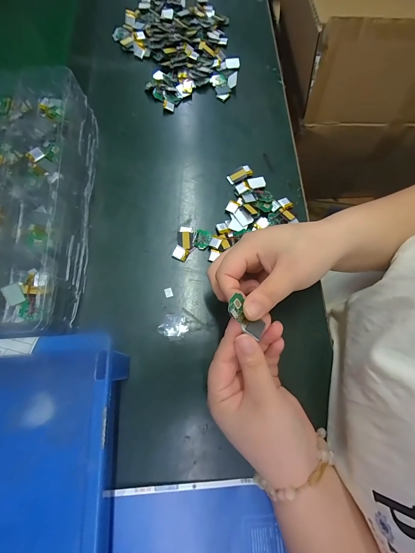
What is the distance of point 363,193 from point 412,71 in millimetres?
289

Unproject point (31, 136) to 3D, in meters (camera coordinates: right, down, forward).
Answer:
(-0.199, -0.159, 0.306)

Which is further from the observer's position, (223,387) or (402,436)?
(223,387)

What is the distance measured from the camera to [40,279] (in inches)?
9.99

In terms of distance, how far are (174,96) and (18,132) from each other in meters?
0.22

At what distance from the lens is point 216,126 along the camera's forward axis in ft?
1.29

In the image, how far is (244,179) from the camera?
0.36 meters

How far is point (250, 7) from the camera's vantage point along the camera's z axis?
504 mm

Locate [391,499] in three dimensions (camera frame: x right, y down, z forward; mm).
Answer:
(114, 138, 166)

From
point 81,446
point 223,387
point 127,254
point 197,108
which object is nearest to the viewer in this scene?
point 223,387

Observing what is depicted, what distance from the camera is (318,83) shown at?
1.398 feet

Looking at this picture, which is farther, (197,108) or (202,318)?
(197,108)

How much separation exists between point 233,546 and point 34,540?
0.17 m

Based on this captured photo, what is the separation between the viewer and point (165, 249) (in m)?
0.33

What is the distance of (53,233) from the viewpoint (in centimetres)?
26.8

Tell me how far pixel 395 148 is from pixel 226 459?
0.61 meters

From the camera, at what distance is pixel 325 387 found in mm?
297

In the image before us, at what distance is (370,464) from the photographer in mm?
186

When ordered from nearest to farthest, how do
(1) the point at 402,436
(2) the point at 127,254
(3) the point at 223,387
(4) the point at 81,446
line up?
1. (1) the point at 402,436
2. (3) the point at 223,387
3. (4) the point at 81,446
4. (2) the point at 127,254

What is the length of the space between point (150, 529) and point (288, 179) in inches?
16.24

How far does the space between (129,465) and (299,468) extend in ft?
0.50

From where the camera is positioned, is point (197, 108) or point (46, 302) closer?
point (46, 302)

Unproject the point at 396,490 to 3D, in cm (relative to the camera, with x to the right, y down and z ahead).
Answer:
(11.5, 13.1, 16.4)
